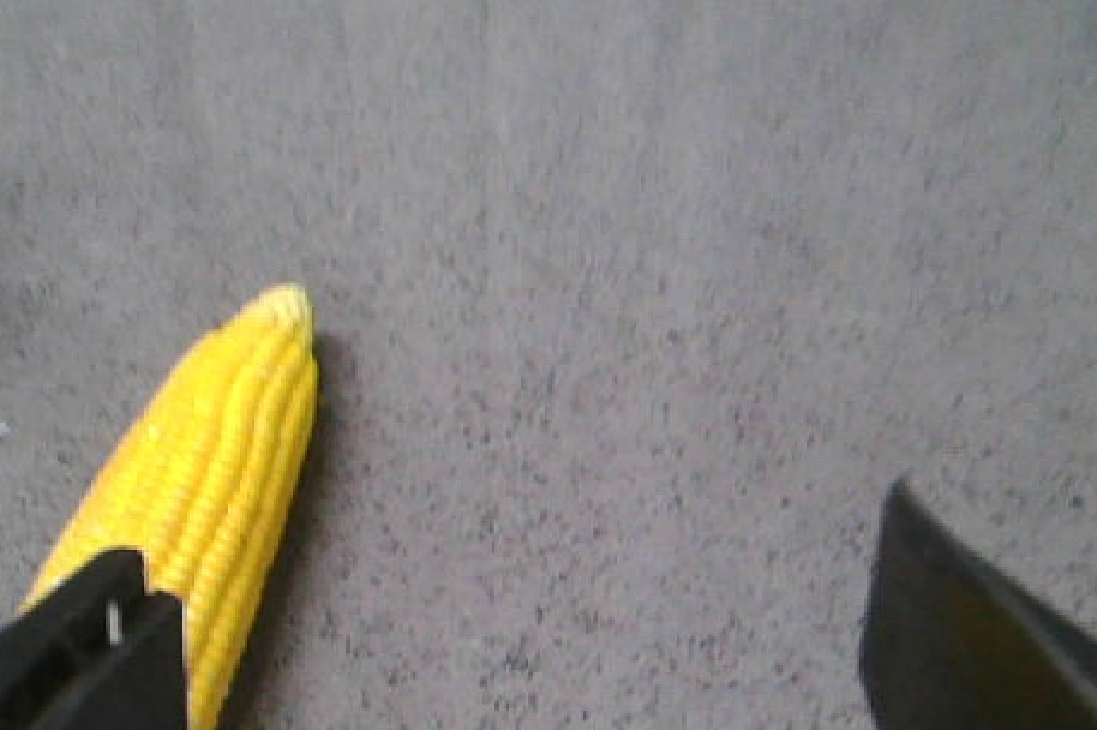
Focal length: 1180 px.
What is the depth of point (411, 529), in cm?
33.2
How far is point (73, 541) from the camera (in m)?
0.277
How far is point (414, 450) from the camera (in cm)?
35.4
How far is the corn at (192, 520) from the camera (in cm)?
29.0
